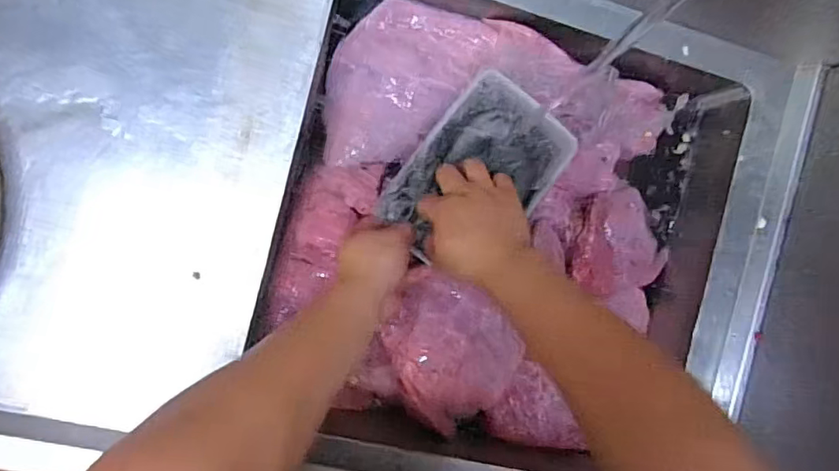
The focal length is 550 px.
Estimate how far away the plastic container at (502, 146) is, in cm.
57.3
